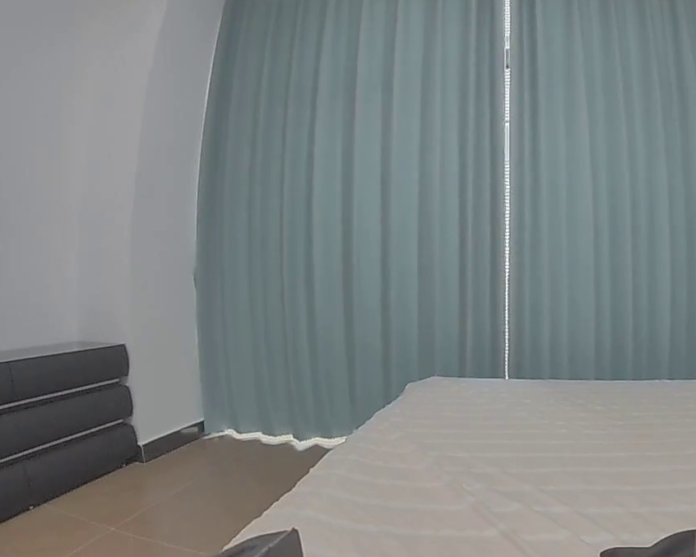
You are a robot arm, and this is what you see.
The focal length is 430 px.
Q1. What's the range from the camera to the point at (184, 411), in metres?
A1. 2.26

Q2. What's the range from the camera to the point at (622, 312), in metres?
A2. 1.64

Q3. What's the range from the camera to the point at (133, 380), in metres?
A3. 1.98

Q4. What's the range from the camera to the point at (359, 317), in metres?
A4. 2.06

Q5. What's the range from the camera to the point at (301, 207), in metres?
A5. 2.21

